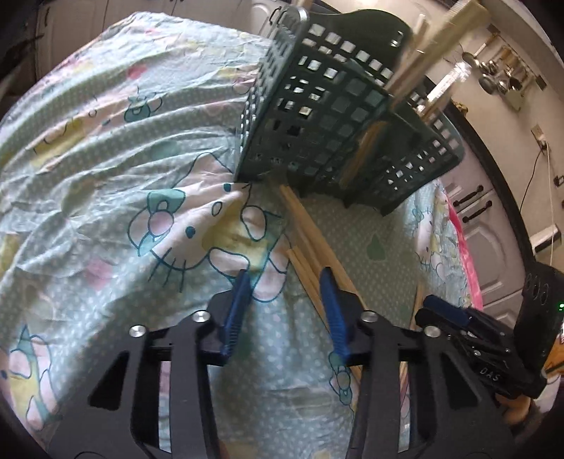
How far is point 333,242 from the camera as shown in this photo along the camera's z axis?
0.549 ft

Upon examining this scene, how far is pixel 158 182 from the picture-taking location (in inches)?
4.83

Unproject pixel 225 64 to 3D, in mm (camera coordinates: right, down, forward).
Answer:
(-77, -221, 232)

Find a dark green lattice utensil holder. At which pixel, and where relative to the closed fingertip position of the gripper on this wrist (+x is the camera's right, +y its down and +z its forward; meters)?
(327, 117), offset (0.027, -0.097, -0.018)

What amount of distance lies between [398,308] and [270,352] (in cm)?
12.8

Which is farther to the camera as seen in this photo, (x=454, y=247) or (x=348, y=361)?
(x=454, y=247)

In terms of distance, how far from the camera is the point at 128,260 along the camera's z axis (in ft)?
0.31

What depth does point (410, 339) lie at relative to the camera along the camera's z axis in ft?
0.21

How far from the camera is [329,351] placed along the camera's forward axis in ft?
0.40

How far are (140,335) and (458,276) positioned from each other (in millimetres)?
405

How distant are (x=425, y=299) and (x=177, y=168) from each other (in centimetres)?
26.1

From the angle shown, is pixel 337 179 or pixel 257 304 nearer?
pixel 257 304

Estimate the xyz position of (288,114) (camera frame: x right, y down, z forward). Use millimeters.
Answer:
(4, -61, 109)

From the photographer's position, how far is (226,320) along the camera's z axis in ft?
0.26

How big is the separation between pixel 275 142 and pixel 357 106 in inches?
2.15

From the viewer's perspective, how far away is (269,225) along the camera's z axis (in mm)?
146

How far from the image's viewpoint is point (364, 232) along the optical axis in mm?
192

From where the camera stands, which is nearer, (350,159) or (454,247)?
(350,159)
